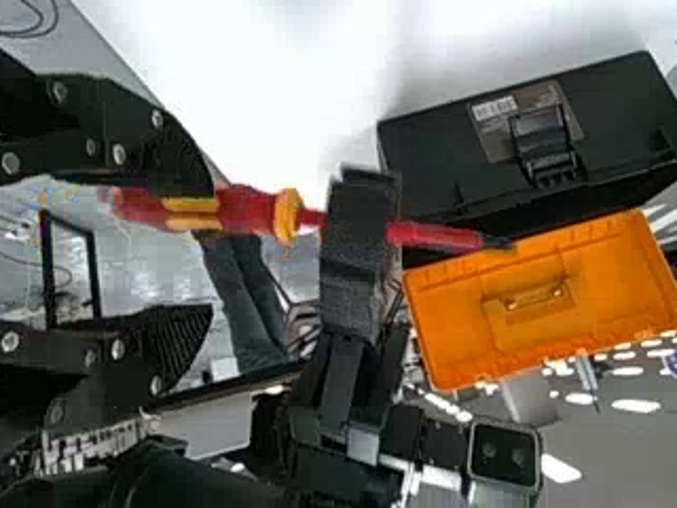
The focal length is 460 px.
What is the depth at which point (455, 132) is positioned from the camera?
20.16 inches

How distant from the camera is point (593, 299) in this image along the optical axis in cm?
63.8

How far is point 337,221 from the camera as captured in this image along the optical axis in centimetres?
20.0

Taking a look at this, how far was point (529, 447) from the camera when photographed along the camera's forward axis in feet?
0.961

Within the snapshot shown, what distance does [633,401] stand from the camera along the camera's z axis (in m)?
5.908

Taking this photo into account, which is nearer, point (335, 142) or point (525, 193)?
point (525, 193)

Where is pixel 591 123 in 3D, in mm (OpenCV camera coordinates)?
(278, -144, 489)

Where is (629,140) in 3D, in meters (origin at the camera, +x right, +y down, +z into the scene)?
(0.313, -0.122, 0.476)

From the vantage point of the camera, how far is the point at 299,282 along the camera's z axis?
3970mm

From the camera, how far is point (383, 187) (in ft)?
0.654

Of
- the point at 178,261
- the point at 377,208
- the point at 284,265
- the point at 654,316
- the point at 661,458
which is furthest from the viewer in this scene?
the point at 661,458

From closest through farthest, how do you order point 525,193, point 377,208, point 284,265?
point 377,208 < point 525,193 < point 284,265

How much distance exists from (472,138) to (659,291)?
37.0 centimetres

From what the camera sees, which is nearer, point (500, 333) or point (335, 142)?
point (335, 142)

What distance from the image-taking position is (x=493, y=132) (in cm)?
50.3

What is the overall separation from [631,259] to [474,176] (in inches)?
13.08

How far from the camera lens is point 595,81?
50.3 centimetres

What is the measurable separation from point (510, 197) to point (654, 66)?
23.5 cm

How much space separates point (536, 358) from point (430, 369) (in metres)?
0.144

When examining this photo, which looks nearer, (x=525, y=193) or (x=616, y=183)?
(x=525, y=193)

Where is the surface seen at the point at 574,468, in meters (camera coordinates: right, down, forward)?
(2.873, 2.619, 5.429)

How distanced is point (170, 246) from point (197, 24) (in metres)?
2.415

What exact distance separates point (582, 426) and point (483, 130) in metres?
6.704
